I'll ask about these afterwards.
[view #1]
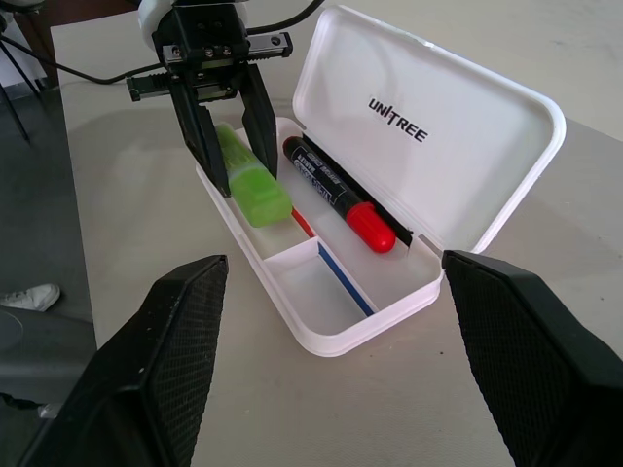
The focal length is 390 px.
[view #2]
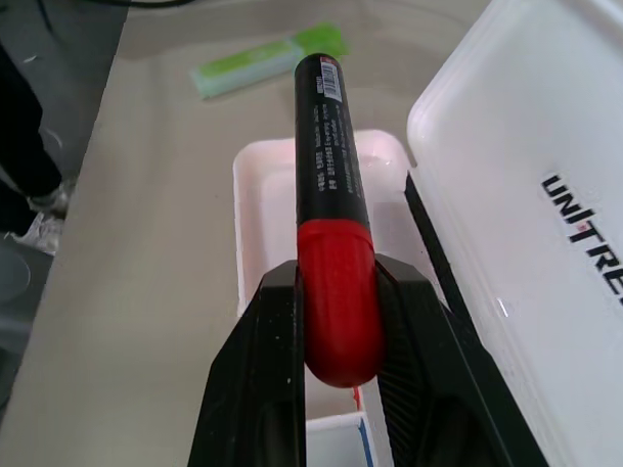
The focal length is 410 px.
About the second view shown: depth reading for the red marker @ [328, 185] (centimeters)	11
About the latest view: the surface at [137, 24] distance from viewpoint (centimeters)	33
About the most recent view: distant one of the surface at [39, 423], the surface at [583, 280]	surface at [39, 423]
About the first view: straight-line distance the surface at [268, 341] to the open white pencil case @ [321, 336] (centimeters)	3
